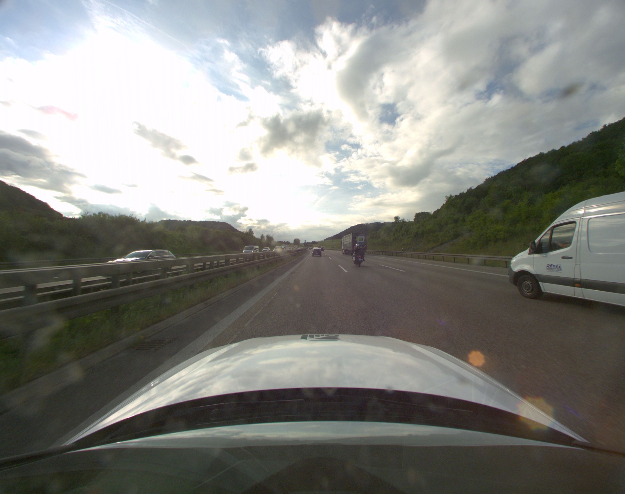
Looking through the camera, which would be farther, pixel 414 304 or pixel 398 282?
pixel 398 282

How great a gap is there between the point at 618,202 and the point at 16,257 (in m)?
32.2

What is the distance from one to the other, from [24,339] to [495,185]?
48.9 metres

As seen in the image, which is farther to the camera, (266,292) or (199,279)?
(266,292)

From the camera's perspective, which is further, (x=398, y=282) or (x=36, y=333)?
(x=398, y=282)

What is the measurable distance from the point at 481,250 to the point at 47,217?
4734 cm

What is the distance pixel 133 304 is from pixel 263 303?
288cm

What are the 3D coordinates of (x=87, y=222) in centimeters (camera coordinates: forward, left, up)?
(2574, 2523, 247)

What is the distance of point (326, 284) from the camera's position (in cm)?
979

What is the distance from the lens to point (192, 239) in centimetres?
5118

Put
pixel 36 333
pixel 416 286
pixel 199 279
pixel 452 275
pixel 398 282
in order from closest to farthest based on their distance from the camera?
pixel 36 333 < pixel 199 279 < pixel 416 286 < pixel 398 282 < pixel 452 275

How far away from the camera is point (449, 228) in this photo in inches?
1540

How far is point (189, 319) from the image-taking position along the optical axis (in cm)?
514

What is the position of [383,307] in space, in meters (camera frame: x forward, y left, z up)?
(5.80, -1.65, -1.52)

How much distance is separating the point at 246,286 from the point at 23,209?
3371cm

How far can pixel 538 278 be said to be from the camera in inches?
248

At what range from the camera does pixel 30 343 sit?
3.32m

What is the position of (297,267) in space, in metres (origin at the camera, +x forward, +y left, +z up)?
(18.60, 1.56, -1.71)

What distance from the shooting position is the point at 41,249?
2172cm

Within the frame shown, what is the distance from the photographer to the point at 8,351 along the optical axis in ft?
9.11

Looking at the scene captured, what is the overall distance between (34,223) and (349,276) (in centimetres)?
2941

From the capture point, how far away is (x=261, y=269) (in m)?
13.3

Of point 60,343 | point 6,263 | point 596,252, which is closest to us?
point 60,343
